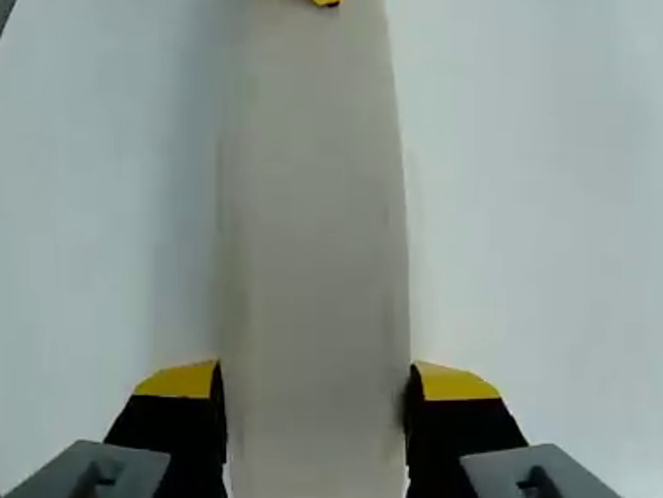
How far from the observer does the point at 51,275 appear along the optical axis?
0.125 meters

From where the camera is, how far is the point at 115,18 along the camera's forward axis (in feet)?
0.428

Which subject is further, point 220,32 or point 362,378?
point 220,32

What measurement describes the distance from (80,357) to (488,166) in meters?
0.190

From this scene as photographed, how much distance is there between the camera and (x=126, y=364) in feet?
0.417

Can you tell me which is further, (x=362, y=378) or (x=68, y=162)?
(x=68, y=162)

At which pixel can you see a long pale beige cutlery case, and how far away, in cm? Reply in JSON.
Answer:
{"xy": [315, 197], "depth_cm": 10.6}

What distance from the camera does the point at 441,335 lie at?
0.451 feet

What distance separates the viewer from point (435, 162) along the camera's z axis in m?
0.140

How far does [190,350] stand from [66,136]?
0.355 feet

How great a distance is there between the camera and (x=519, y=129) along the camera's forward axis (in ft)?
0.472

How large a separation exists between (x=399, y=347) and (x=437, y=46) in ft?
0.417

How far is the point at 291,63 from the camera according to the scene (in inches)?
4.20

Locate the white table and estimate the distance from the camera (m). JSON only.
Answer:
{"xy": [552, 147], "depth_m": 0.145}

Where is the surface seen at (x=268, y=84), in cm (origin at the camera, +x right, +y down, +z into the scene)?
(-1.9, -5.1, 10.6)

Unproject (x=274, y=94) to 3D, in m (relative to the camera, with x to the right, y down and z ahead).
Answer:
(-0.017, -0.047, 0.106)

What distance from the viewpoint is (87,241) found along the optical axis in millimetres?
127

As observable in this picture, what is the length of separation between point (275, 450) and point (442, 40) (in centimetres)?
17.4
